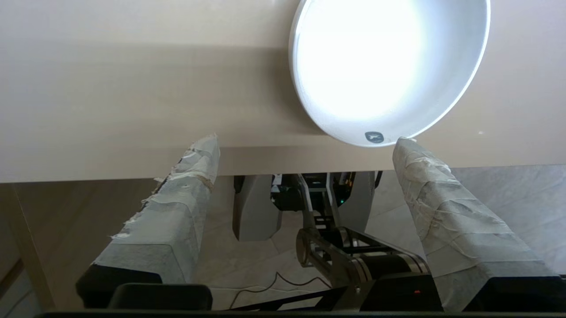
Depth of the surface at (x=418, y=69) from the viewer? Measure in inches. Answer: 7.5
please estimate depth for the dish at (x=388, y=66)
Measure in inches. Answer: 7.7
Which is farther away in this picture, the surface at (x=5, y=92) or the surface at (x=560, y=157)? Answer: surface at (x=560, y=157)
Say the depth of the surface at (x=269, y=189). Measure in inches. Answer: 41.4
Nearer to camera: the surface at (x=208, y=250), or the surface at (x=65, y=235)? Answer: surface at (x=65, y=235)
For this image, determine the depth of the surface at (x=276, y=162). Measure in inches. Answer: 9.3
